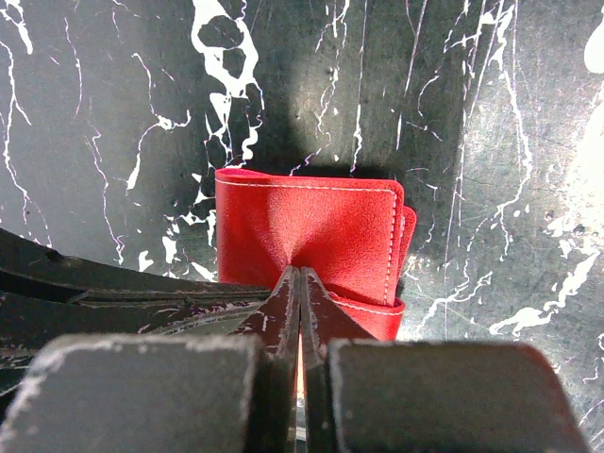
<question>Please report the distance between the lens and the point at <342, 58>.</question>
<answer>128 millimeters</answer>
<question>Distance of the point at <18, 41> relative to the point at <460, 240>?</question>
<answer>200 millimeters</answer>
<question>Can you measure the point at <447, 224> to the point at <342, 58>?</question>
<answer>73 millimeters</answer>
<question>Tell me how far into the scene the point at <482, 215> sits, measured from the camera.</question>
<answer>137 millimeters</answer>
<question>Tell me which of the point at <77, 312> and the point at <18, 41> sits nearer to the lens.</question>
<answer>the point at <77, 312></answer>
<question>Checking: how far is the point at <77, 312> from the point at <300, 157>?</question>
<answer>91 millimeters</answer>
